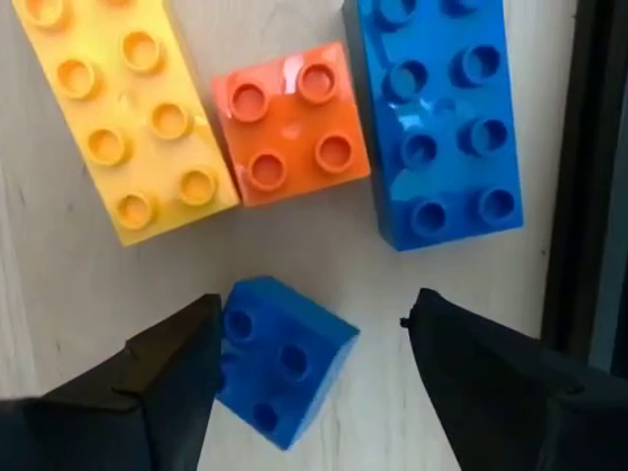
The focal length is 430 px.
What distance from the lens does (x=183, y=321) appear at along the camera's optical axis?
0.08 m

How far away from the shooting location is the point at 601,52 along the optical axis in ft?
0.36

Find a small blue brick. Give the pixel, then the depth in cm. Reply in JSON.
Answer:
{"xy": [280, 356], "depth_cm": 10.2}

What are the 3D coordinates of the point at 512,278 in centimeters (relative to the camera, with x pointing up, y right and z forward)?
(-1.2, 5.7, 12.8)

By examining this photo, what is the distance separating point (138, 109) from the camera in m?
0.09

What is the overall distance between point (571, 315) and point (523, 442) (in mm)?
70

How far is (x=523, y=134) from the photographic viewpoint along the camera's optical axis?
0.12m

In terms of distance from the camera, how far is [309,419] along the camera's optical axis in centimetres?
10.9

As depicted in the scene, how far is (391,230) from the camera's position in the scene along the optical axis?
105 millimetres

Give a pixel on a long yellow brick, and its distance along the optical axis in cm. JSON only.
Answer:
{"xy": [122, 118], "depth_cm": 9.2}

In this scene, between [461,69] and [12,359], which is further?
[12,359]

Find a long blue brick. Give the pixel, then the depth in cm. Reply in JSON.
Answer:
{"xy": [438, 118], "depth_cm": 9.7}

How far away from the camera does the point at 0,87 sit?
10.7cm

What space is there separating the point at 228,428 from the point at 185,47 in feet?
0.36

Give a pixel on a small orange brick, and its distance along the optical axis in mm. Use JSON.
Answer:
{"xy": [293, 121], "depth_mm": 96}

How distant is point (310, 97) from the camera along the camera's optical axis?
0.302 ft

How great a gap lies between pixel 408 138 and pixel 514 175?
27mm

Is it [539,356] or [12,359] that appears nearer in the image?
[539,356]

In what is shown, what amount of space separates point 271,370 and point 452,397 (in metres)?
0.04

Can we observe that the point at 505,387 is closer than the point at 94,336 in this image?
Yes

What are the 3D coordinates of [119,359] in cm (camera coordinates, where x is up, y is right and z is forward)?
(-2.0, -3.1, 6.6)
